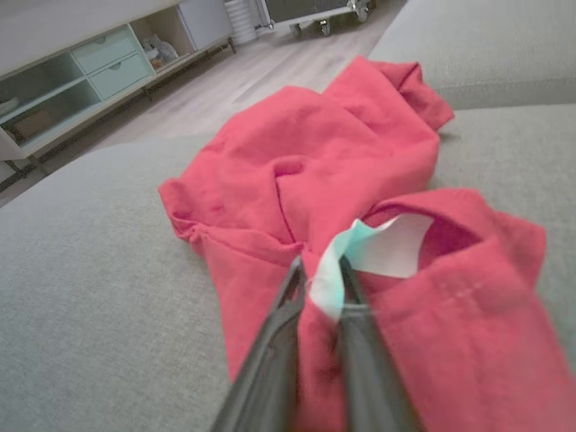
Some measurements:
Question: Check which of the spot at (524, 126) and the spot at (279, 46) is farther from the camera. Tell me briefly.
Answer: The spot at (279, 46).

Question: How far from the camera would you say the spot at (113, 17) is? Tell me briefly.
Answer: Approximately 7.2 feet.

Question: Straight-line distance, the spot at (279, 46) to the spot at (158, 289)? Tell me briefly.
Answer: Estimated: 8.9 feet.

